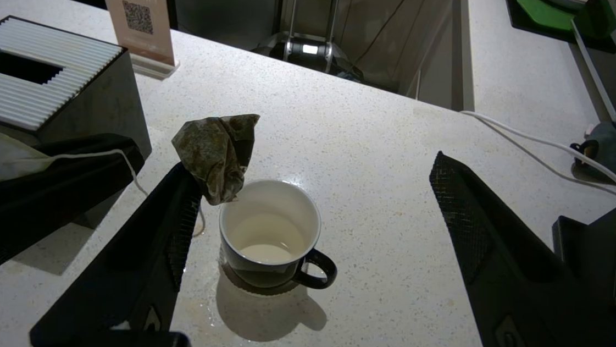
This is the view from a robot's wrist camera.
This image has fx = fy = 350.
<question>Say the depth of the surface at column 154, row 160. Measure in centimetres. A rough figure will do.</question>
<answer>46 centimetres</answer>
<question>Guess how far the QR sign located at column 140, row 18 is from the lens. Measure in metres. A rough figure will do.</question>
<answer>0.50 metres</answer>
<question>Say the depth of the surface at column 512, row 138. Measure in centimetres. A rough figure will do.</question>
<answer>59 centimetres</answer>
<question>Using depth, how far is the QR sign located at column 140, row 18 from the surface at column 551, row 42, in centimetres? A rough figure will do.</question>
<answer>87 centimetres</answer>
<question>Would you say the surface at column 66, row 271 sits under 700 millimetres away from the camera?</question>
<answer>yes</answer>
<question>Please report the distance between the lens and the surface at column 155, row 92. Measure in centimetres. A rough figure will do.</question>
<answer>53 centimetres</answer>
